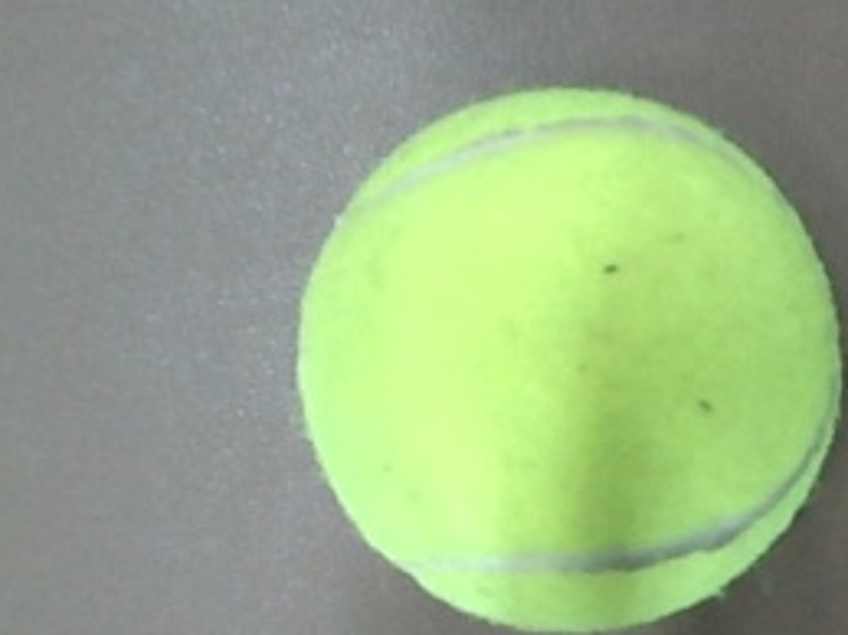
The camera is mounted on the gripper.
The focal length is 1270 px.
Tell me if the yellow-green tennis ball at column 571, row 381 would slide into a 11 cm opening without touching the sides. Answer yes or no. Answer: yes
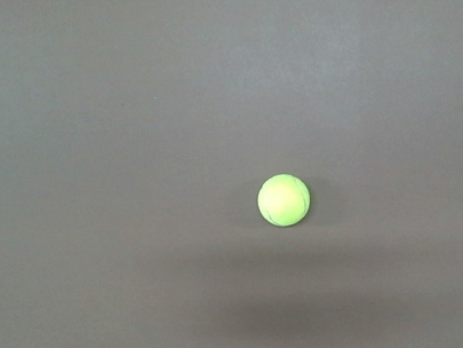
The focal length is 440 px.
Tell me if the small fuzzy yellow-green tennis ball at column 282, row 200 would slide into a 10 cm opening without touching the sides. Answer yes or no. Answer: yes
